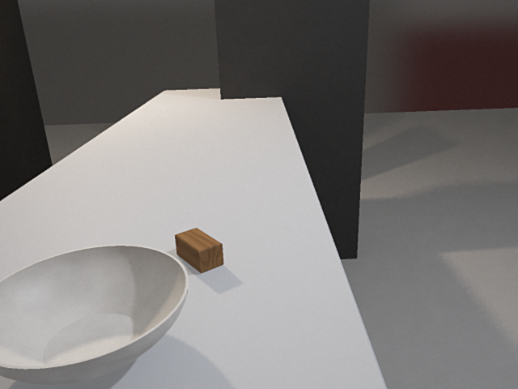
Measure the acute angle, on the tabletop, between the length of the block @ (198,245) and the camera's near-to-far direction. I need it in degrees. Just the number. 37
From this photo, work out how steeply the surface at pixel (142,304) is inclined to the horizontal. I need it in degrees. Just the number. 36
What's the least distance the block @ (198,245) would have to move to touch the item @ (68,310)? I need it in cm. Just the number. 5.7
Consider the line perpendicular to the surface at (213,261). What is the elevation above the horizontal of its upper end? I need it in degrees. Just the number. 0
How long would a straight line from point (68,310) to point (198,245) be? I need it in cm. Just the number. 14.0
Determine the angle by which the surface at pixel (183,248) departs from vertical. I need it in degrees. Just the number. 0
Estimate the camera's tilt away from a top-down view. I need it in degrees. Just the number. 69
